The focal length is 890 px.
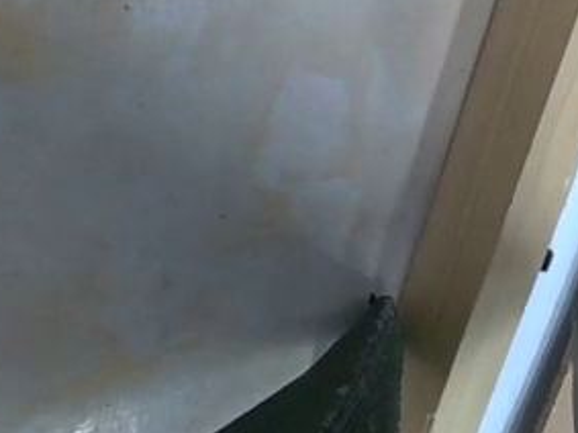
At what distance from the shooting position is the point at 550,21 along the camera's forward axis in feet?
0.402

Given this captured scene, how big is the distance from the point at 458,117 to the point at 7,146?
0.067m

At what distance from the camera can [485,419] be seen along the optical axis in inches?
6.88

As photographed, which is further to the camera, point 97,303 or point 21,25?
point 97,303

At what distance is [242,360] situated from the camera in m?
0.137

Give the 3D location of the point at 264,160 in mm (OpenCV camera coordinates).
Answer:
(-3, -7, 120)

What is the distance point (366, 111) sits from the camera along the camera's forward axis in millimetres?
126

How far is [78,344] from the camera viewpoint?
0.385 feet

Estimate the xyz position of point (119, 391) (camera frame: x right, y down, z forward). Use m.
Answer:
(-0.021, 0.023, 0.125)

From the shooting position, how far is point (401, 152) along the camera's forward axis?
134 mm

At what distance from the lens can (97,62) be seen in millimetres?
100

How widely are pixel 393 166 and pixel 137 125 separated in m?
0.043

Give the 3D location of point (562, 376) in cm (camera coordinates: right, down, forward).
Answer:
(5.8, 3.4, 18.0)

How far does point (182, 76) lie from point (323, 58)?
2.0 cm

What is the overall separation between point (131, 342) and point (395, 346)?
0.119ft

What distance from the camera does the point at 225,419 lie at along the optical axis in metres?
0.142

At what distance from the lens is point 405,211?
14.2 centimetres

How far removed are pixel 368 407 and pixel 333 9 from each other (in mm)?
50

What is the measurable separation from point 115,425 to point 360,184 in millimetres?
47
